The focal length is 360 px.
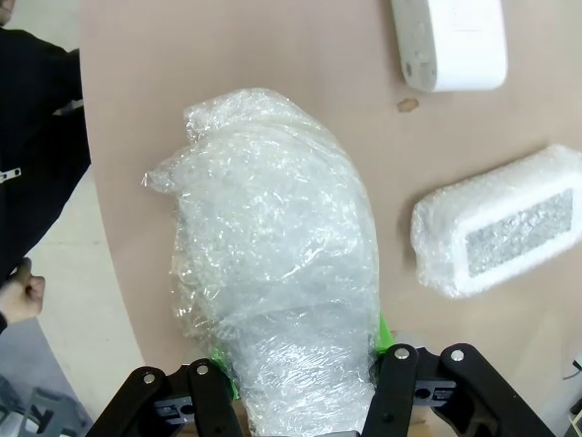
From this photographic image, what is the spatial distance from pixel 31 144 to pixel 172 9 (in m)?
0.235

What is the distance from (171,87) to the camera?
0.752ft

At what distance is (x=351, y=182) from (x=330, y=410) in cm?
8.1

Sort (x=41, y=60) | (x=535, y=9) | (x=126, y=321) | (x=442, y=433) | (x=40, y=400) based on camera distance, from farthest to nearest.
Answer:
(x=40, y=400), (x=126, y=321), (x=442, y=433), (x=41, y=60), (x=535, y=9)

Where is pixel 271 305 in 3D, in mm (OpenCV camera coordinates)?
(-5, 25, 100)

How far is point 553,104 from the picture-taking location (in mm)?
240

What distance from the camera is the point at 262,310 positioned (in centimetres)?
10.1

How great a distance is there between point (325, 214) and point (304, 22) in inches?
6.94

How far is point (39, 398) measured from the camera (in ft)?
5.427

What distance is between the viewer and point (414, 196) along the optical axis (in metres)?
0.271

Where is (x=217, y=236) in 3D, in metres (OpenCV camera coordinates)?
(-0.020, 0.005, 0.096)

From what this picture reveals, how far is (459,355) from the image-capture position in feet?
0.315

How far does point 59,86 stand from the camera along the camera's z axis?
36.3cm

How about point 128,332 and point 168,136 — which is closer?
point 168,136

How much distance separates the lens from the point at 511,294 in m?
0.323

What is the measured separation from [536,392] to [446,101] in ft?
1.572

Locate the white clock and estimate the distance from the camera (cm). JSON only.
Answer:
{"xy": [450, 26], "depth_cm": 15.5}

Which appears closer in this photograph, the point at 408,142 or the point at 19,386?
the point at 408,142
